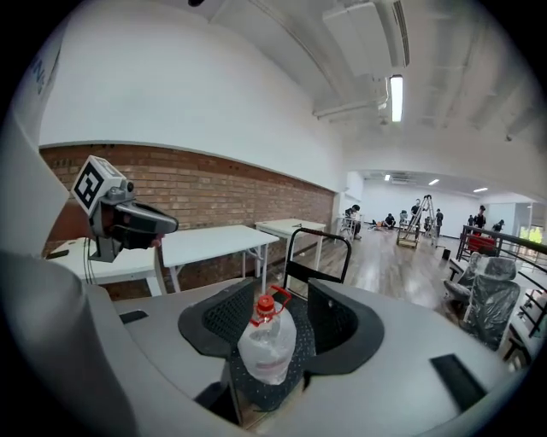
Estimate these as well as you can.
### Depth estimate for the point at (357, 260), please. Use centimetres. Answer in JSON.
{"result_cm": 228.2}

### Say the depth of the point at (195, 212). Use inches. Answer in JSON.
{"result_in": 41.1}

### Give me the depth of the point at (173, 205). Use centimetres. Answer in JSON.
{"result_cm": 89.4}

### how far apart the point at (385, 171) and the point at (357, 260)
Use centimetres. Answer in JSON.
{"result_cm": 247.4}

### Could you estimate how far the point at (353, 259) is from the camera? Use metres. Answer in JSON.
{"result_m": 2.328}

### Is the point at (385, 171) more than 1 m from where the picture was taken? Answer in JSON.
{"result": true}

